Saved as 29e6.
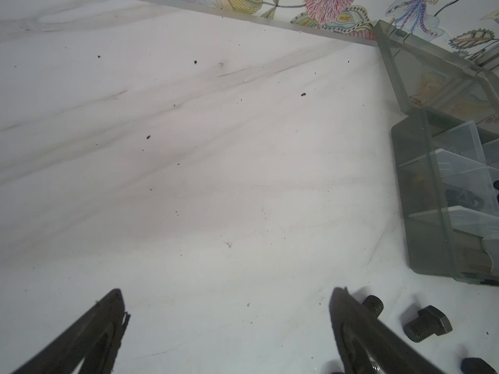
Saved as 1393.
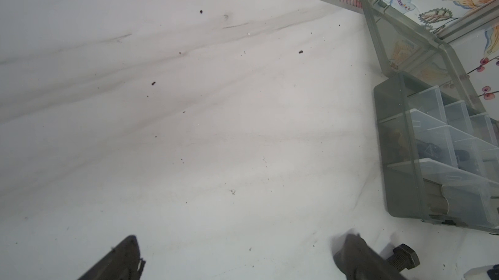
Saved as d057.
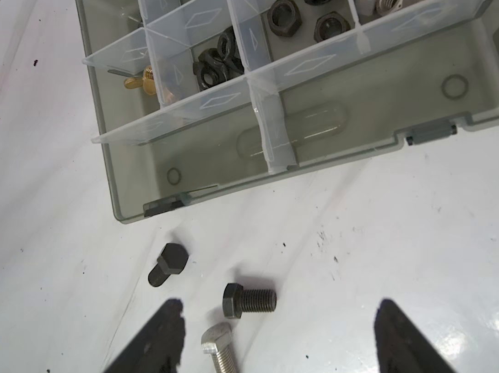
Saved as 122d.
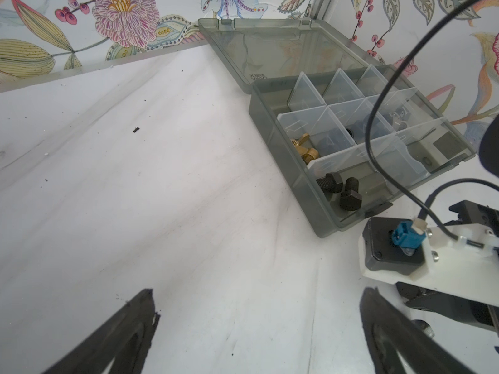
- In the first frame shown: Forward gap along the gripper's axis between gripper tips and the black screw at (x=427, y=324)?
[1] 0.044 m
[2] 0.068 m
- 2
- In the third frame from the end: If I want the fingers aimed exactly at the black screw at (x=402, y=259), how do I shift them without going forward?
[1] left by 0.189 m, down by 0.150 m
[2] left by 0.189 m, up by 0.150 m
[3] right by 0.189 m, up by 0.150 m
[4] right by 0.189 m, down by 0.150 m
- 4
